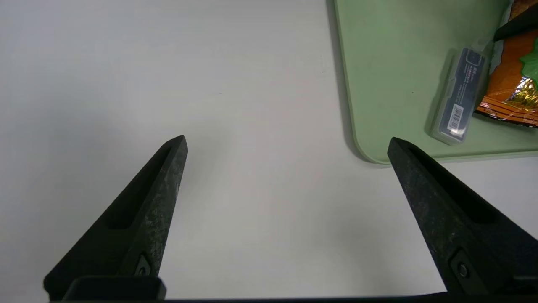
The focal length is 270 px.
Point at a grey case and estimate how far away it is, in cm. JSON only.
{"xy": [460, 97], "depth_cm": 31.9}
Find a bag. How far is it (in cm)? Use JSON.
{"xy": [510, 89], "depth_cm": 30.4}
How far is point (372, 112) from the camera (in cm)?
32.0
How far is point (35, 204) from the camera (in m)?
0.263
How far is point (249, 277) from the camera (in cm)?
27.2
